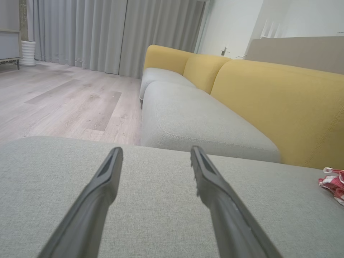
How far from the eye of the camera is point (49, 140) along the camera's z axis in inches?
15.21

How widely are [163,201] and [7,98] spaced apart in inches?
71.81

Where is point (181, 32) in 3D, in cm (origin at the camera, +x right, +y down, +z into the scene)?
(18.7, -189.7, 355.1)

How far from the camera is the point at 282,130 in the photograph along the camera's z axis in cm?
85.6

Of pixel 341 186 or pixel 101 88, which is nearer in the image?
pixel 341 186

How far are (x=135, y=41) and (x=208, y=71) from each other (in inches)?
89.47

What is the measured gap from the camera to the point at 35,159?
1.015ft

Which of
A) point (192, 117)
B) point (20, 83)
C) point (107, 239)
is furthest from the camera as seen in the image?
point (20, 83)

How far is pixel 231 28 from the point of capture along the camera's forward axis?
2.24m

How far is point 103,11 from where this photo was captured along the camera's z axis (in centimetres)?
313.6

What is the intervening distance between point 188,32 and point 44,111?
3172 mm

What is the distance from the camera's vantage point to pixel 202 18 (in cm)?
346.1

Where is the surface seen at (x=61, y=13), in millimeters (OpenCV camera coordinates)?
(-2011, -2114, 3021)

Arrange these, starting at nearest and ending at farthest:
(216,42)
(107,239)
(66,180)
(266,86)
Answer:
(107,239) < (66,180) < (266,86) < (216,42)

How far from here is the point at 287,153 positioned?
799 mm

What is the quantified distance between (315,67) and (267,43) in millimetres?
598

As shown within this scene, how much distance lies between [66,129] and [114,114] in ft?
1.70

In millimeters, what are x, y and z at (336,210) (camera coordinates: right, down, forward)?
(345, 171, 373)

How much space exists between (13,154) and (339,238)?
0.62 meters

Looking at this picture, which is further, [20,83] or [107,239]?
[20,83]

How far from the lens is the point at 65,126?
1.17 meters

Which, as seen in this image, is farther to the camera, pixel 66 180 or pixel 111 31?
pixel 111 31

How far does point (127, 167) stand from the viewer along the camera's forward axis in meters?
0.34
